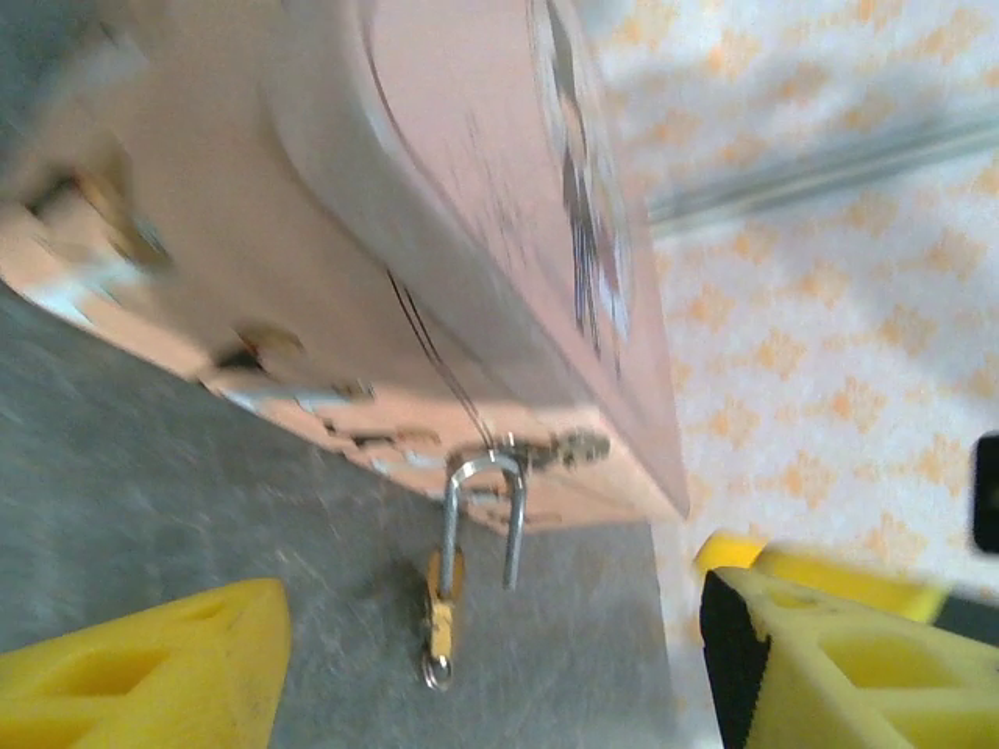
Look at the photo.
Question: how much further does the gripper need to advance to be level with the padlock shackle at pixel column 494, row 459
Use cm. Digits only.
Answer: 7.9

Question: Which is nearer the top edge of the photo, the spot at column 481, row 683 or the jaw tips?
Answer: the jaw tips

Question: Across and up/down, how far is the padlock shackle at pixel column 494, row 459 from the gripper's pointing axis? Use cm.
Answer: left 0.2, then down 2.6

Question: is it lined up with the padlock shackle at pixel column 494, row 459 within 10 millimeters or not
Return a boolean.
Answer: false

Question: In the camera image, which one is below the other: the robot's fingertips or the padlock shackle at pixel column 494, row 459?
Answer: the robot's fingertips

